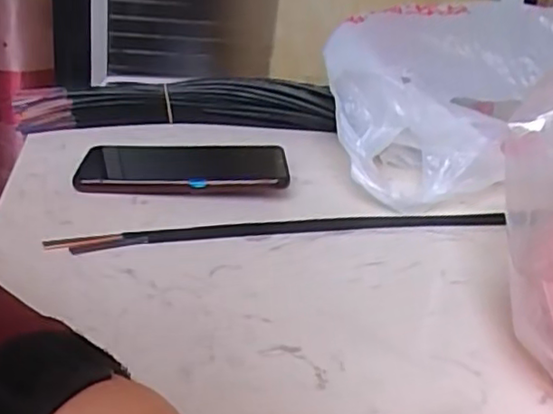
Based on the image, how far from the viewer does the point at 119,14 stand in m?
0.603

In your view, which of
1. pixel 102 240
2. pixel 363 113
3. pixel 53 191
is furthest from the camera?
pixel 363 113

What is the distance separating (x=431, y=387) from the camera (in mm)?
305

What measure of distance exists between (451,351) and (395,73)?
9.41 inches

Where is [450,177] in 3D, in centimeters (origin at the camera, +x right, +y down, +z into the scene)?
(13.9, -2.4, 50.8)

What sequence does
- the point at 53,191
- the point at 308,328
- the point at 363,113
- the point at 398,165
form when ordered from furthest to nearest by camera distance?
the point at 398,165 → the point at 363,113 → the point at 53,191 → the point at 308,328

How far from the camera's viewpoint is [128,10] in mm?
606

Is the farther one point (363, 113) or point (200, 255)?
point (363, 113)

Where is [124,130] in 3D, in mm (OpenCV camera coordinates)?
(-143, -72, 572)

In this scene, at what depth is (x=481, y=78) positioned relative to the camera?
0.523m

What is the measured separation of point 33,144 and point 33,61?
0.855 ft

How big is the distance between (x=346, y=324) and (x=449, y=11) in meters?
0.355

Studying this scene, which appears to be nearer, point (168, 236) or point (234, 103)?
point (168, 236)

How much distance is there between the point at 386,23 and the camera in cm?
53.1

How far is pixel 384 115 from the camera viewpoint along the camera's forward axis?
50.2 centimetres

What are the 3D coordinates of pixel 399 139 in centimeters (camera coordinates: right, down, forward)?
(10.1, -5.6, 51.7)

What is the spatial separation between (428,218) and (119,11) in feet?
1.198

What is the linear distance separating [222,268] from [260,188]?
0.100 meters

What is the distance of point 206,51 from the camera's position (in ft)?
2.137

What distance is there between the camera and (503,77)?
1.748 feet

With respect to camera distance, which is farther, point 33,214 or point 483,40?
point 483,40

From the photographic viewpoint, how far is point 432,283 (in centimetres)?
39.4

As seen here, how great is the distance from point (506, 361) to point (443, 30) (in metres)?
0.319
